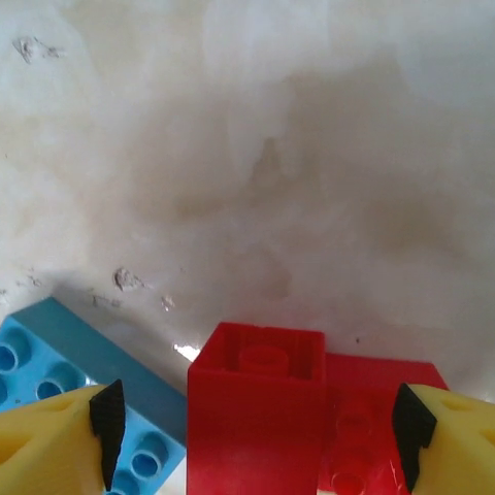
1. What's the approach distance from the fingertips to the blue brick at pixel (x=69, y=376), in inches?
Roughly 0.7 inches ahead of the tips.
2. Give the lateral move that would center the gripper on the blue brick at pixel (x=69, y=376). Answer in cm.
That's 5.2 centimeters left.
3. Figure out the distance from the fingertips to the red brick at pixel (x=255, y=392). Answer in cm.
Around 0.5 centimeters to the red brick at pixel (x=255, y=392).
